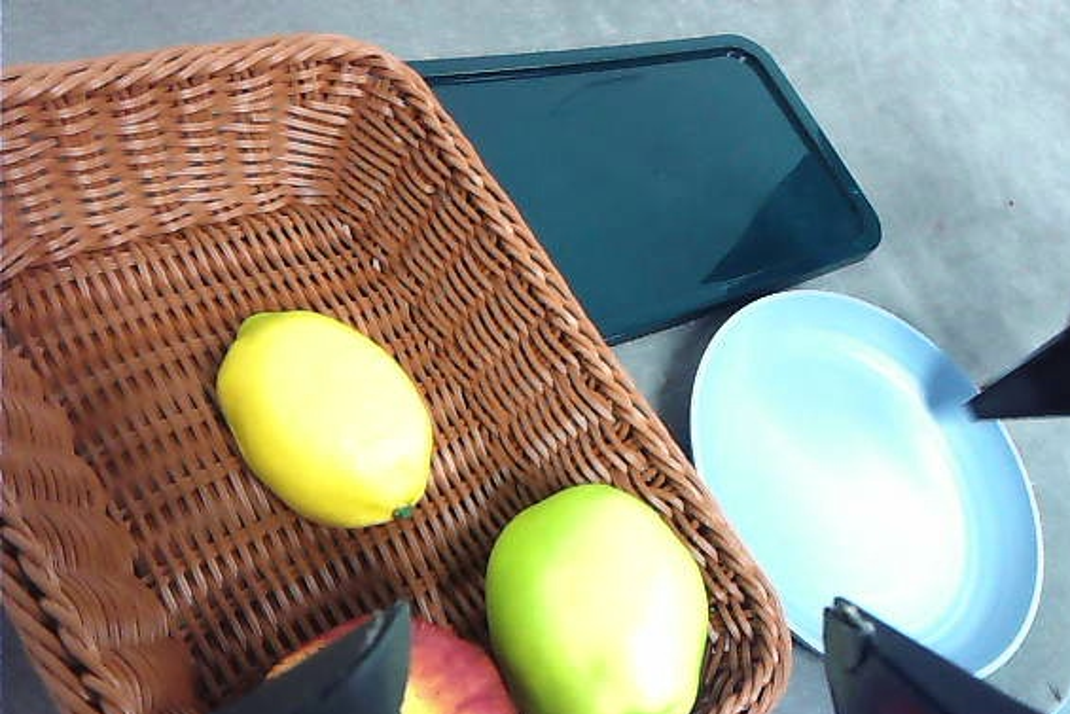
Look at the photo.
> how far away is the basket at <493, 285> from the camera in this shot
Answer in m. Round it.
I'd say 0.33m.
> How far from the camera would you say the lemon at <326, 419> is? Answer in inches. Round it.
Close to 10in.
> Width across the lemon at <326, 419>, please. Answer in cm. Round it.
I'd say 7cm.
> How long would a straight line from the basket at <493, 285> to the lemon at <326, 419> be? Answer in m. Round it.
Just about 0.10m.
